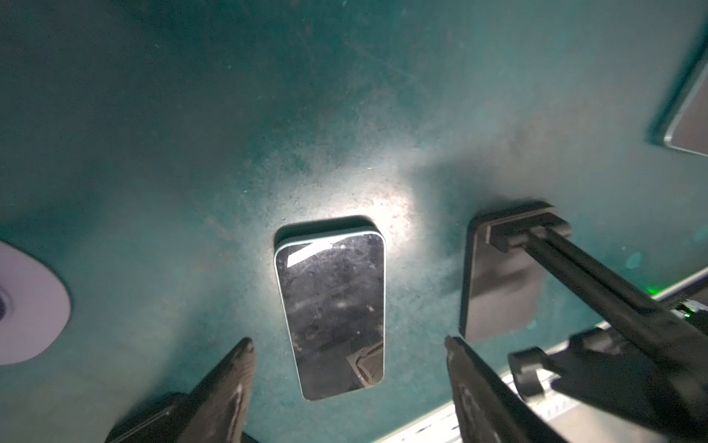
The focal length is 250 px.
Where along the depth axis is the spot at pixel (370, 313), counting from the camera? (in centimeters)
It's roughly 18 centimeters from the lens.
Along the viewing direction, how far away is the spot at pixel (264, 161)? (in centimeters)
Looks like 14 centimeters.
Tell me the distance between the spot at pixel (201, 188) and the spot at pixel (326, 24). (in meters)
About 0.10 meters.
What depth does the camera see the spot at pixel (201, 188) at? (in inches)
Maybe 5 inches.
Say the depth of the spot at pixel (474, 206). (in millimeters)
Around 178 millimeters.
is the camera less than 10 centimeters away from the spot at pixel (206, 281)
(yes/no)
No.
